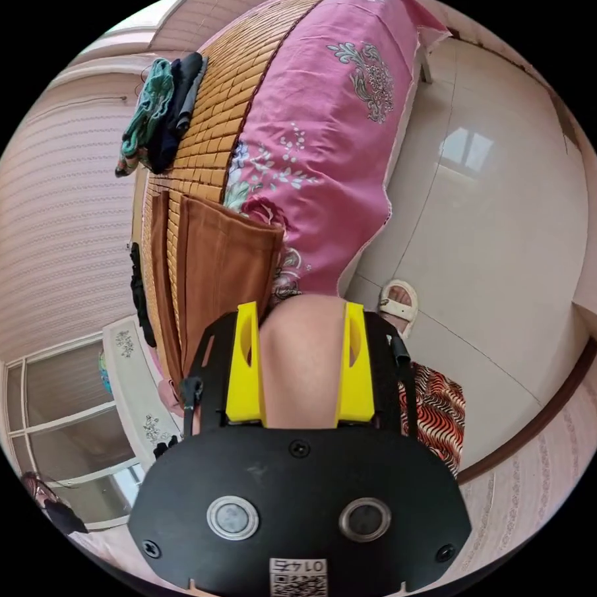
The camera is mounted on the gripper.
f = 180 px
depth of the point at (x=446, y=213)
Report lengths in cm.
39.1
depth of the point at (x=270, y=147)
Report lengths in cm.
13.9
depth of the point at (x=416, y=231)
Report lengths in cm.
45.8
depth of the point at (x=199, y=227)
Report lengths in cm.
22.9
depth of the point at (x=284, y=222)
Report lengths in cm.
17.7
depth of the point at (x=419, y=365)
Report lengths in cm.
51.8
